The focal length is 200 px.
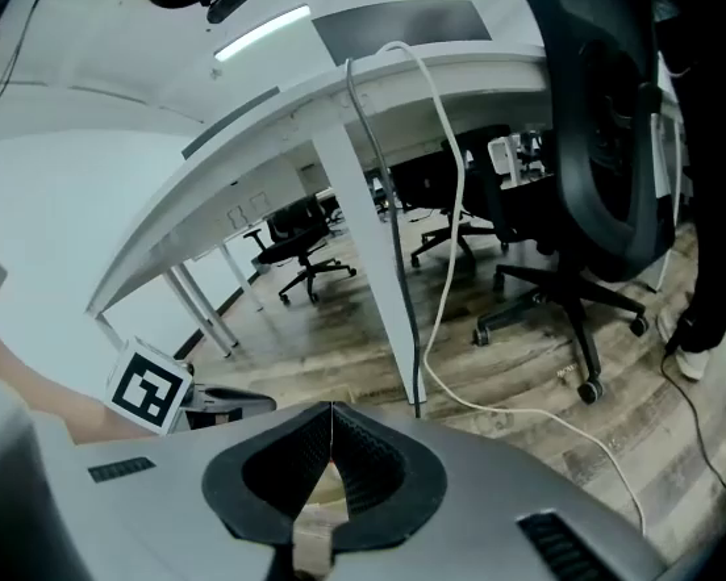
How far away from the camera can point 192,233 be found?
62.2cm

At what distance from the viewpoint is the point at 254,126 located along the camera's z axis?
0.22m

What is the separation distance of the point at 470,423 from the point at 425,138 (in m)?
0.94

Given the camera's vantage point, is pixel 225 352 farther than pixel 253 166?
Yes

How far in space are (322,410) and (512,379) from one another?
0.66 m

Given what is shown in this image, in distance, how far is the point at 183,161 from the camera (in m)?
1.77

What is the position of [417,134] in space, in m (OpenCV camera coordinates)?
(0.192, -0.519, 0.574)

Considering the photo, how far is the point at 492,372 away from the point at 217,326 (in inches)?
59.64

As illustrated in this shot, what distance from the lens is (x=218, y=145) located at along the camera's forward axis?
8.71 inches

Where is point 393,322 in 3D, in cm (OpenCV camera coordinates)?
(6.4, 6.6, 40.3)

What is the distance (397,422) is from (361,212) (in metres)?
0.29

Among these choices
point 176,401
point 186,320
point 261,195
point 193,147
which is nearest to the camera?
point 176,401

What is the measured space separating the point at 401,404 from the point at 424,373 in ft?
0.43

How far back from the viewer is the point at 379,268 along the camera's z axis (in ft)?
1.14

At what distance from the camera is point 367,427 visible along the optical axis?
75 mm

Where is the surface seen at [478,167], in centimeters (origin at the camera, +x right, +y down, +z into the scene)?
(29.4, -31.0, 43.6)

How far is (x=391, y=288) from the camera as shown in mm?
367

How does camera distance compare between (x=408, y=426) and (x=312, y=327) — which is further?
(x=312, y=327)

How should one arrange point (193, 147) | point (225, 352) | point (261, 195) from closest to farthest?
point (261, 195) → point (193, 147) → point (225, 352)

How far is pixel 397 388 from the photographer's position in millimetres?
618

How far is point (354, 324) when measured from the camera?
1.02 meters

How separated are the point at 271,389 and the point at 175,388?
2.568ft

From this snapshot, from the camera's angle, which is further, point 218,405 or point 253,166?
point 253,166
